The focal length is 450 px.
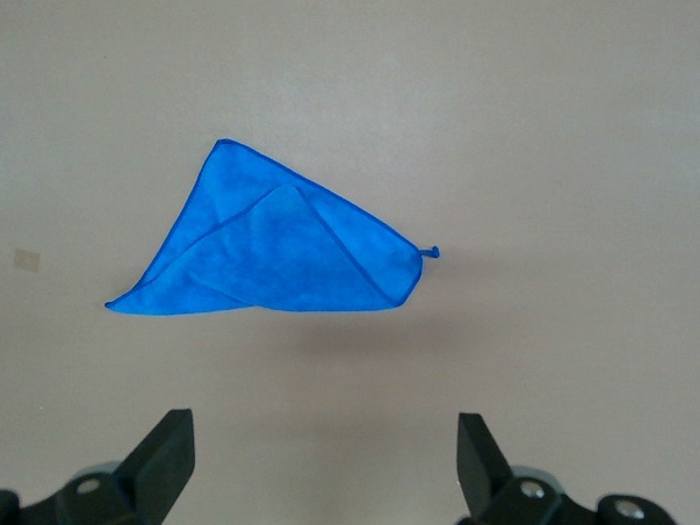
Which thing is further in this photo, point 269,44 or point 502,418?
point 502,418

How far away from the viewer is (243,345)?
0.572 m

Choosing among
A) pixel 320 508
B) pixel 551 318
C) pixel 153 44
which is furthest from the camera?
pixel 320 508

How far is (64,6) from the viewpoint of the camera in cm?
50.4

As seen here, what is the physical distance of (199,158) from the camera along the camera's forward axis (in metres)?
0.533

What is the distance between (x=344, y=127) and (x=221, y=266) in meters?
0.223

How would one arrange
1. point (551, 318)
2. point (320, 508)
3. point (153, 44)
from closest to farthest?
point (153, 44) < point (551, 318) < point (320, 508)

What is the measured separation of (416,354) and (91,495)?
497 millimetres

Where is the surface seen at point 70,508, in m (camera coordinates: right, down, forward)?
(-0.062, 0.054, 0.100)

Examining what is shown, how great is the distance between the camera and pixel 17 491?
0.600 m

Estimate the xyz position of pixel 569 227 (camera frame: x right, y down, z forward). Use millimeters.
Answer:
(271, -44, 547)

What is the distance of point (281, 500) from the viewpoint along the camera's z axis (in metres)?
0.606

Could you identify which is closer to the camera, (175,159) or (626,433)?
(175,159)

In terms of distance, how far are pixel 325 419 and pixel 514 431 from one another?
0.251 m

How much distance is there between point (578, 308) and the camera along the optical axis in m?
0.564

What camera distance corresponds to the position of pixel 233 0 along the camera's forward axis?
1.653ft

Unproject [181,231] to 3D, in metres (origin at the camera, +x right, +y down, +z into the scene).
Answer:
(-0.203, -0.037, 0.544)

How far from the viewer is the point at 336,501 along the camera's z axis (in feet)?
1.987

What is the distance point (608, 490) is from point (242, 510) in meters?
0.498

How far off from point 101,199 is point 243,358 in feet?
0.846

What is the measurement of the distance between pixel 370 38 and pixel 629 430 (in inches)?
23.57

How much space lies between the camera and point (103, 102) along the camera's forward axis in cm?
52.2

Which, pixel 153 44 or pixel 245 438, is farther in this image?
pixel 245 438
